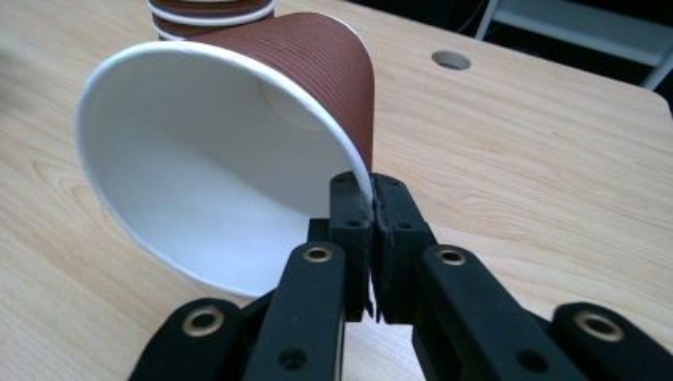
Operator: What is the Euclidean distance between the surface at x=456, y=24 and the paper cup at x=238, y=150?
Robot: 1.93 meters
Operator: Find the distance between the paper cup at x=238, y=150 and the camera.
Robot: 0.18 meters
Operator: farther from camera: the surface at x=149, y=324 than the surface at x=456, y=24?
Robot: no
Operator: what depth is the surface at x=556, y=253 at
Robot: 0.24 meters
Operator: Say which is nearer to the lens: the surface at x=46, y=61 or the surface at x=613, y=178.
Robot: the surface at x=613, y=178
